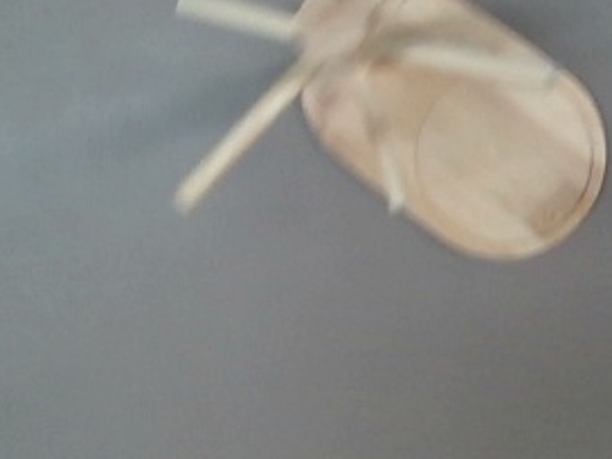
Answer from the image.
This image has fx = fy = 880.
- the point at <230, 46> z distance from camera: 589 mm.
- the point at <541, 46> observed depth: 567 mm.
- the point at <41, 111> camera range: 609 mm.
- lens-to-point at <3, 430> distance: 647 mm.
